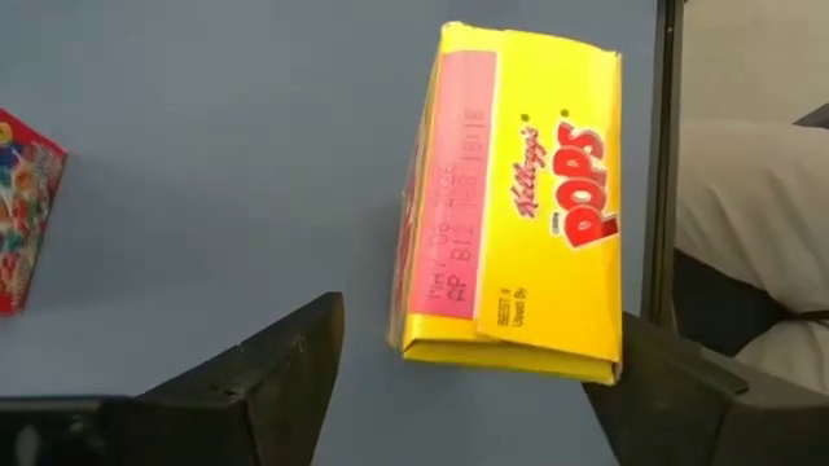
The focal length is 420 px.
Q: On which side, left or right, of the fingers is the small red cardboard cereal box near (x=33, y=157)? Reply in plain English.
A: Compared with the jaws, the small red cardboard cereal box near (x=33, y=157) is off to the left.
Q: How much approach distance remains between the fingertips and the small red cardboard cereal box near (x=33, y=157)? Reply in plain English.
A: Looking down the gripper's axis, the fingertips are behind the small red cardboard cereal box near (x=33, y=157) by 7.2 centimeters.
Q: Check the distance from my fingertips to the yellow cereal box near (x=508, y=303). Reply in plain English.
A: The distance separating the yellow cereal box near (x=508, y=303) from the fingertips is 3.7 centimeters.
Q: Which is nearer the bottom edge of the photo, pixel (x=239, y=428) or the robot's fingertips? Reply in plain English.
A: Pixel (x=239, y=428) is closer to the bottom edge than the robot's fingertips.
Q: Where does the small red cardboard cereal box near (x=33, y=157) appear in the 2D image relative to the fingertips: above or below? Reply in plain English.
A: In the 2D image, the small red cardboard cereal box near (x=33, y=157) is above the fingertips.
